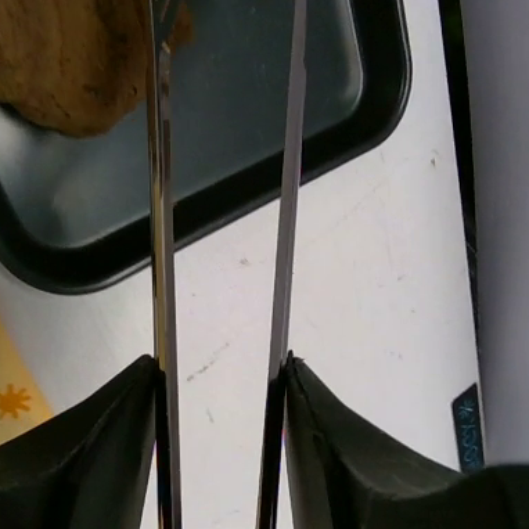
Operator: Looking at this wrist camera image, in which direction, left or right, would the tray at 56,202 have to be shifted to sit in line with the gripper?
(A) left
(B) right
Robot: B
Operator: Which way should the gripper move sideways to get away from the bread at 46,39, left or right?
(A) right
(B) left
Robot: A
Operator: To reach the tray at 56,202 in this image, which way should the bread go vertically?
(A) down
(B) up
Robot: A
